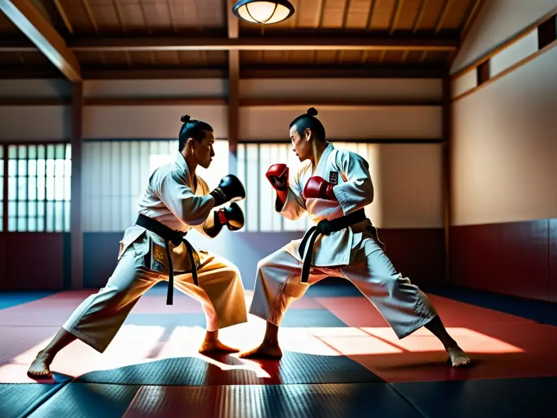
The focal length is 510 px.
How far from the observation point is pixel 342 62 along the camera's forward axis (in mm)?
7381

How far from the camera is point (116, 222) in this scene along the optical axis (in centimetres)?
716

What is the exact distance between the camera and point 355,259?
2.60m

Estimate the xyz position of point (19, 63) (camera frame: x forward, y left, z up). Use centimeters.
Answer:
(723, 366, 206)

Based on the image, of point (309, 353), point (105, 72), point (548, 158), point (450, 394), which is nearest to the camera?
point (450, 394)

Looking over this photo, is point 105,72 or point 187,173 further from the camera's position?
point 105,72

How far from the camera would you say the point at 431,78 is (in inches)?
293

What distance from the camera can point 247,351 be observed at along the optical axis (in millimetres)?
2827

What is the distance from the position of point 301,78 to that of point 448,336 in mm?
5412

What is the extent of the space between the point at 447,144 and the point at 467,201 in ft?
3.15

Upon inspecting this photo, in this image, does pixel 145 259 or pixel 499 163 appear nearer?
pixel 145 259

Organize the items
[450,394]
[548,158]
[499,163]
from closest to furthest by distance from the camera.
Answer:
[450,394] → [548,158] → [499,163]

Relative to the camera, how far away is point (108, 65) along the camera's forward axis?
7274 millimetres

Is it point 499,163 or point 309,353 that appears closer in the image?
point 309,353

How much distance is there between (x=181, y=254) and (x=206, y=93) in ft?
16.4

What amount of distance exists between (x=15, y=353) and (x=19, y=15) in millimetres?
3823

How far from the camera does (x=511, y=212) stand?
5.76 metres

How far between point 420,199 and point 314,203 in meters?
5.02

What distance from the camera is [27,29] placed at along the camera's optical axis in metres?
5.60

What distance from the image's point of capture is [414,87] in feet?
24.4

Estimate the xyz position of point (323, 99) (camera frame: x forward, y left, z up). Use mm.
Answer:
(7283, -630, 1549)

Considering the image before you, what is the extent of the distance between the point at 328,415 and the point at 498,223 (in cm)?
480

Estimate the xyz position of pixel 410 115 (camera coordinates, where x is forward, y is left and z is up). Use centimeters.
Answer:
(744, -190, 135)
